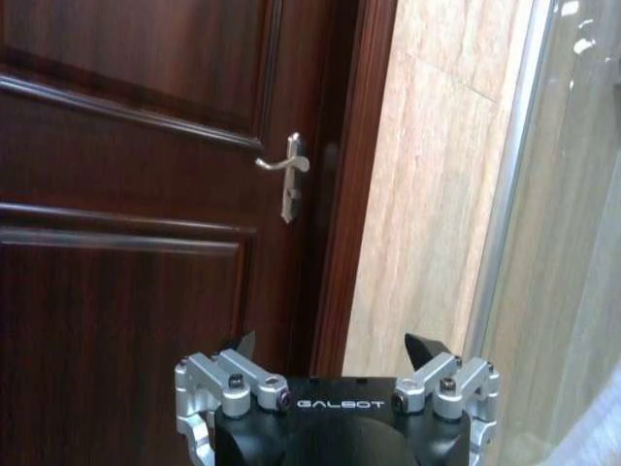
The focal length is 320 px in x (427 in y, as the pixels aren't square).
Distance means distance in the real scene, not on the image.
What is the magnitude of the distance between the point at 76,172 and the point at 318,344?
500 millimetres

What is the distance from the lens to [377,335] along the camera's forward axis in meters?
0.77

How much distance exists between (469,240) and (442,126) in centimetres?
27.7

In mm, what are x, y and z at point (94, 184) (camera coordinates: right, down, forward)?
(-365, -65, 524)

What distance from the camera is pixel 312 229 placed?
711 mm

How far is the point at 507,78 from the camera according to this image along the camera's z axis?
0.87m

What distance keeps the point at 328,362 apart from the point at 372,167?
1.069 ft

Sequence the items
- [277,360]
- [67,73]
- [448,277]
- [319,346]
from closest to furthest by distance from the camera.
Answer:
1. [67,73]
2. [319,346]
3. [277,360]
4. [448,277]

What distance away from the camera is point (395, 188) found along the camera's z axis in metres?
0.73

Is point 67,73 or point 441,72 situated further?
point 441,72

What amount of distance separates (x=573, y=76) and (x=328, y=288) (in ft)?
2.53

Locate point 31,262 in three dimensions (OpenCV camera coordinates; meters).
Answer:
(-0.450, 0.031, 0.502)

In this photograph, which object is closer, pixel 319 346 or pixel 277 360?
pixel 319 346

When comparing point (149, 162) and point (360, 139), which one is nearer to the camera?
point (149, 162)

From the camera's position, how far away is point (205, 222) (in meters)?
0.62

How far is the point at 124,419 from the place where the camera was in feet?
2.03

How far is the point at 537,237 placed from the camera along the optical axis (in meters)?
0.86

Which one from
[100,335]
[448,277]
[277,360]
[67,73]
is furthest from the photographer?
[448,277]

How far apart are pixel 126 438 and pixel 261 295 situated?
33.7cm

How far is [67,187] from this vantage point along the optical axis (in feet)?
1.66

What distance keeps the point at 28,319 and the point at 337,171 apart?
56.9 cm

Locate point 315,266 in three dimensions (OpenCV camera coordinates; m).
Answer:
(0.004, 0.049, 0.697)

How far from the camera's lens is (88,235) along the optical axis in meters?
0.53
